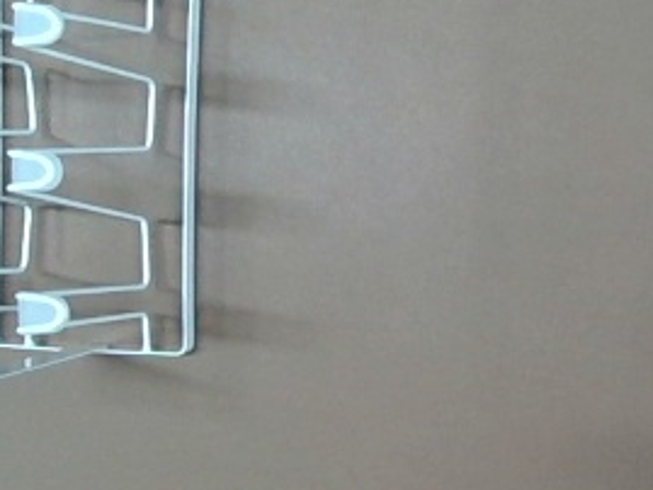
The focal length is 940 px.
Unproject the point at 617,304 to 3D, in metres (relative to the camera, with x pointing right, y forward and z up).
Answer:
(0.179, 0.560, -0.036)

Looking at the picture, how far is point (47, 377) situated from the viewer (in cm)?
64.6

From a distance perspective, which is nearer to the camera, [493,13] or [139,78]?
[493,13]

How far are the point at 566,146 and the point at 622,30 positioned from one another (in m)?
0.078

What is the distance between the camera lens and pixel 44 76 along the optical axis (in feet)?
2.096

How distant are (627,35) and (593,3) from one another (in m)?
0.028

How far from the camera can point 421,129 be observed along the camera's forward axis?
0.585m

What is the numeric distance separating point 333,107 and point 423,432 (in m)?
0.211

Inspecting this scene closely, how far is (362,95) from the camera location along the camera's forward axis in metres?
0.593

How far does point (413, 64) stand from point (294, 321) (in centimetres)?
17.7

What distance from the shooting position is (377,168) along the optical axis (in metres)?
0.592

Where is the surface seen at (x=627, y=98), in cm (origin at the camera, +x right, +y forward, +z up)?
(18.3, 55.5, 9.0)

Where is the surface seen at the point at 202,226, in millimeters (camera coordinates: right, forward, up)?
(-76, 619, 11)

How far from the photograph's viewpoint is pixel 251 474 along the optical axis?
2.024 feet

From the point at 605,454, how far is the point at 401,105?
0.828 ft

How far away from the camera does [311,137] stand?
1.971ft

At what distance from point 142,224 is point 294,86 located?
0.132 metres

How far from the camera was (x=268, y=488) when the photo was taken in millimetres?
615

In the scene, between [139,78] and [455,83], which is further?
[139,78]

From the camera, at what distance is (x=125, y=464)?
0.636m
